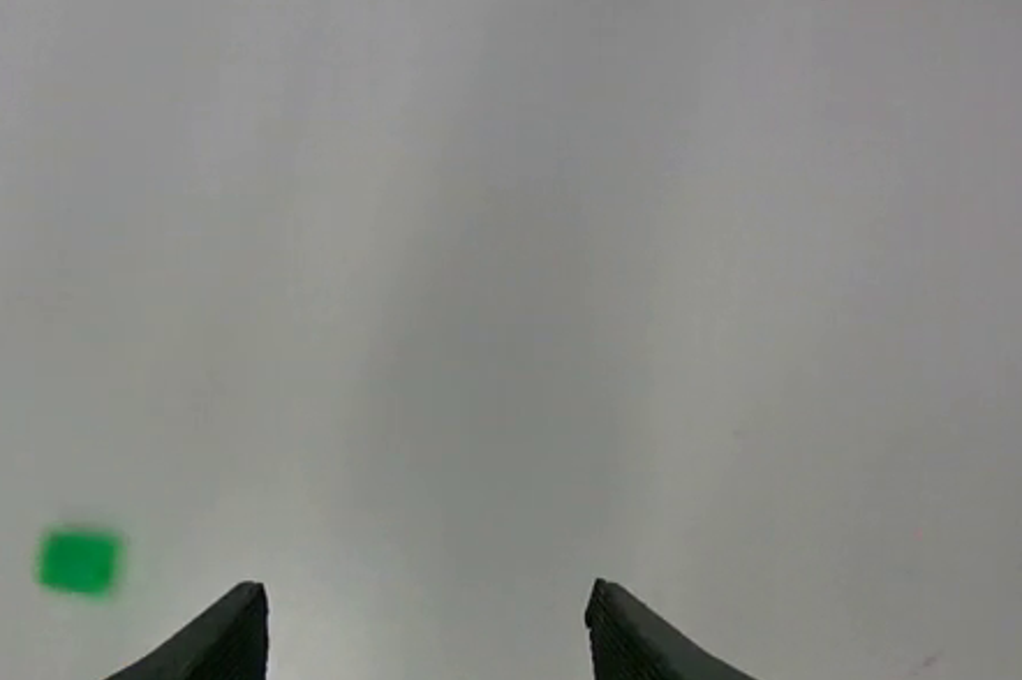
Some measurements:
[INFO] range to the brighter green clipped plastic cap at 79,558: 39.3 centimetres
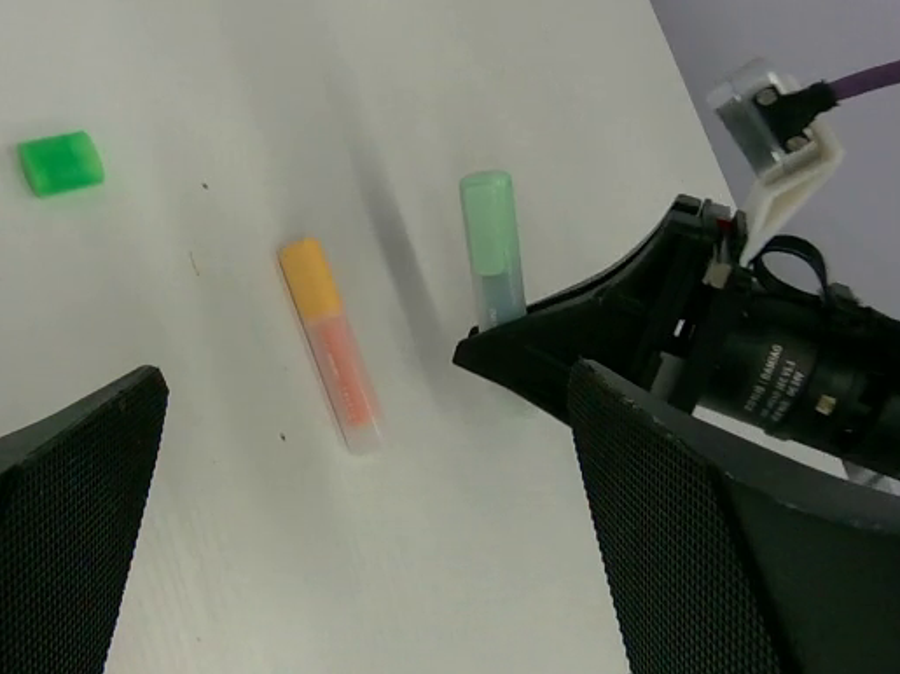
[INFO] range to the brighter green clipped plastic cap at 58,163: 31.1 centimetres
